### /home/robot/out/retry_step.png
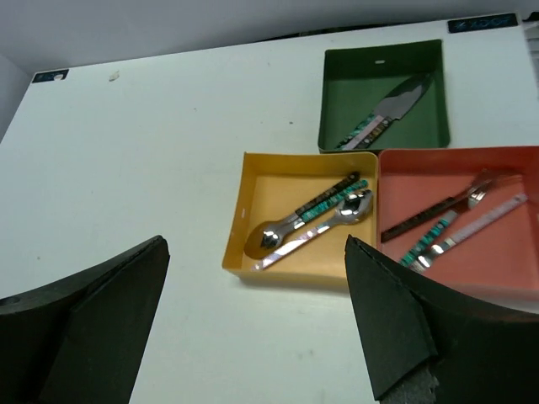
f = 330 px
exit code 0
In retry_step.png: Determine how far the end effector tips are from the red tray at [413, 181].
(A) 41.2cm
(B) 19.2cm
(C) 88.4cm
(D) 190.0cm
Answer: A
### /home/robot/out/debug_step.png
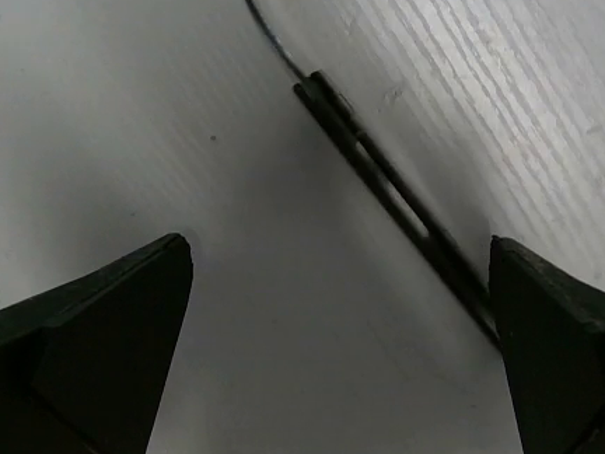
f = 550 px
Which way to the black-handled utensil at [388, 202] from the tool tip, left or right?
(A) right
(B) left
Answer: A
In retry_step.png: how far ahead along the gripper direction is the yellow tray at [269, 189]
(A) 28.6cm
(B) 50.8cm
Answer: A
